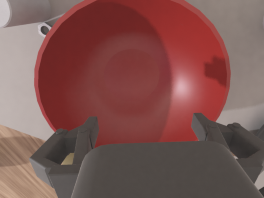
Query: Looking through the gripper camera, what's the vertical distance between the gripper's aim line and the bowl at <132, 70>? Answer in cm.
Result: up 1.7 cm
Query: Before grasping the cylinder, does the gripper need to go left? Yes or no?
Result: yes
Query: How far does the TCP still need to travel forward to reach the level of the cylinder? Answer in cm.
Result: 2.9 cm
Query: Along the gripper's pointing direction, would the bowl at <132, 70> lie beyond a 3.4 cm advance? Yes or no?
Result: yes
